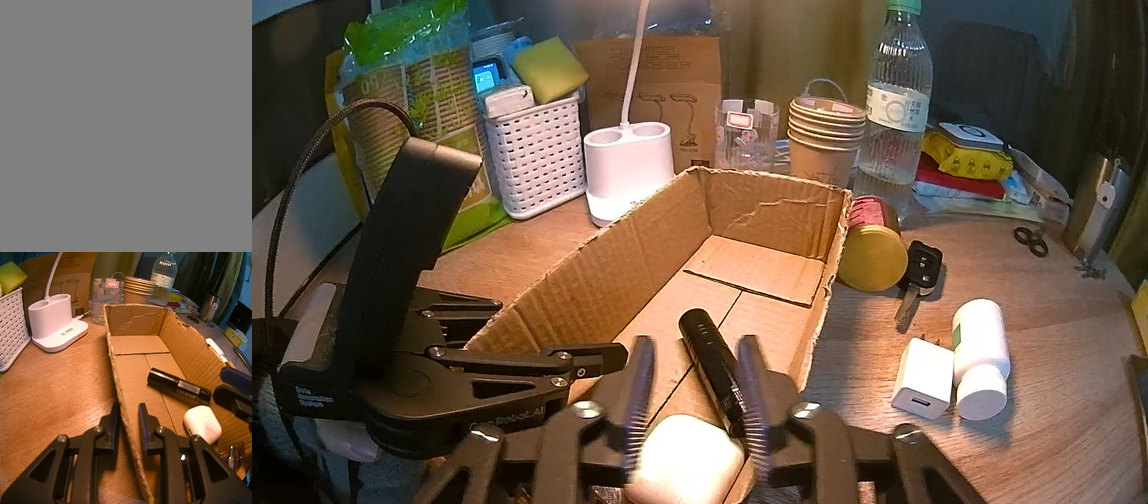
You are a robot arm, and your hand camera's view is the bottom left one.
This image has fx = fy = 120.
From where the picture was taken, the white earbud case located at <202, 424> is about 0.10 m away.
The distance between the lens and the black flashlight located at <179, 386> is 0.13 m.
The open cardboard box located at <138, 317> sits 0.20 m from the camera.
The point at <113, 472> sits 0.09 m from the camera.
From the viewpoint of this photo, the point at <145, 378> is 0.16 m away.
